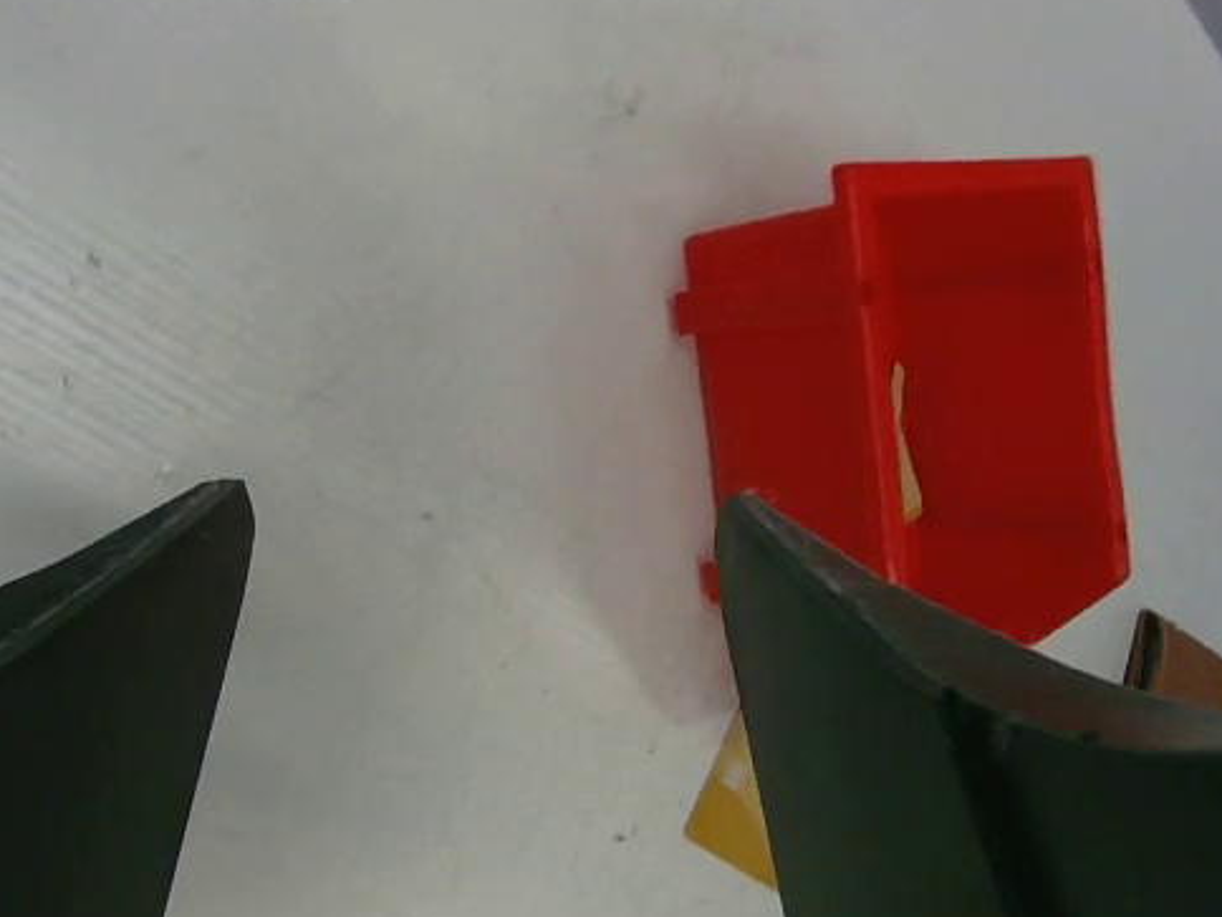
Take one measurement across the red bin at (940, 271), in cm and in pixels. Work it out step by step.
True span ≈ 13.0 cm
Edges: (707, 424), (1109, 387)
Span in the image = √((1109 − 707)² + (424 − 387)²) = 404 px
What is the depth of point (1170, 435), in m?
0.488
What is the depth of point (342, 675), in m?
0.268
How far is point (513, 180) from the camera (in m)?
0.297
